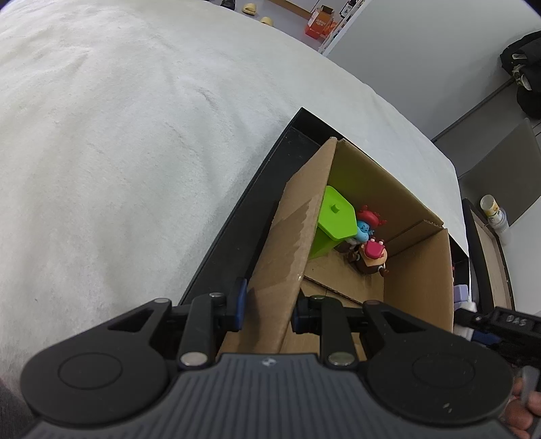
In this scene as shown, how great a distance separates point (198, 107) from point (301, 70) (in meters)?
0.252

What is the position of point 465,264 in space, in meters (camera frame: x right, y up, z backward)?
(0.359, -0.070, -0.355)

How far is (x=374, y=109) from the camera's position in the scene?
46.0 cm

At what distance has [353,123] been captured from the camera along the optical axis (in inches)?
15.61

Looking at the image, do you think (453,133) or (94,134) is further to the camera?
(453,133)

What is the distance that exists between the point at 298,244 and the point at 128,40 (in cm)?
40.1

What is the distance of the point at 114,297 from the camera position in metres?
0.156

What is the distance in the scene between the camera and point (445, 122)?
3.986 ft

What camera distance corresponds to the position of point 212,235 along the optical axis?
0.211 metres

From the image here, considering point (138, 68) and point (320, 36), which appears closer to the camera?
point (138, 68)

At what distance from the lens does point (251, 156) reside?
264 millimetres

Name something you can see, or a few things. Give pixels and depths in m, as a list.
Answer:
- red cap (374, 249): 0.220 m
- white bedspread (135, 152): 0.205 m
- green container (334, 217): 0.196 m

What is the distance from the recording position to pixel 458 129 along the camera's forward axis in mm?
1154

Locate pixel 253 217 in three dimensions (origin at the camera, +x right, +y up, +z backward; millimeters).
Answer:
(-14, 8, -233)

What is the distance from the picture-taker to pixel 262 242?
0.226 m

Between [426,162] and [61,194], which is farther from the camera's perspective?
[426,162]

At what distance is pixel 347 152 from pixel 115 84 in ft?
0.890

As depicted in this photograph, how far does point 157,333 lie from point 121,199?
0.507 ft
